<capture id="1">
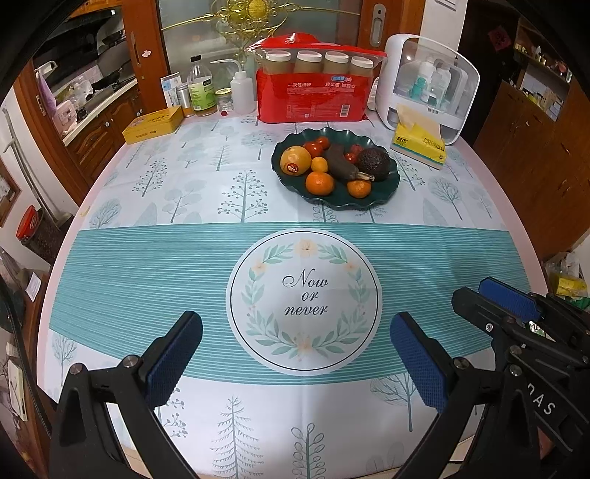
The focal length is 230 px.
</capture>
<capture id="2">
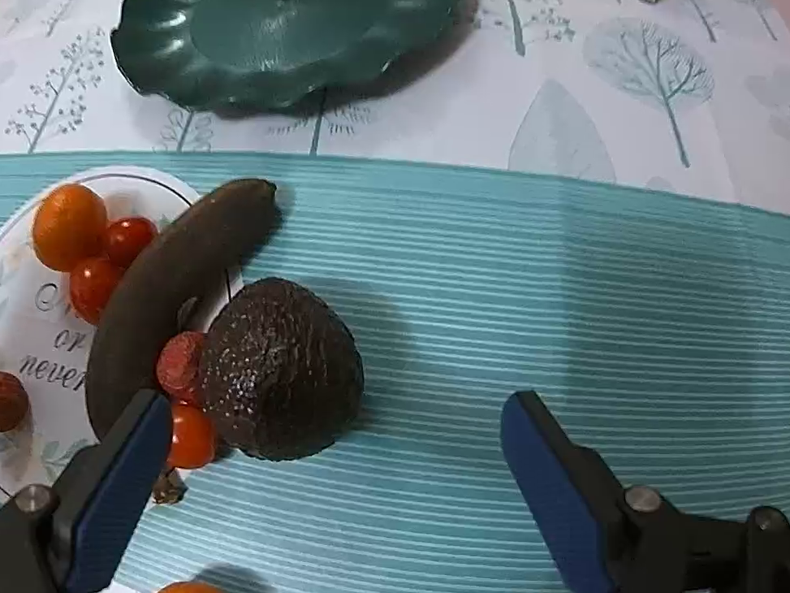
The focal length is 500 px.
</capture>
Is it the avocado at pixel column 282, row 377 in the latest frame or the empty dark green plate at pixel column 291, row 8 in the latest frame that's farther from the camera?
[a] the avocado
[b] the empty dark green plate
[b] the empty dark green plate
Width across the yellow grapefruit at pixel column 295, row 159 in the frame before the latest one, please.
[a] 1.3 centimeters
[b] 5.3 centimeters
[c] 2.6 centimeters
[b] 5.3 centimeters
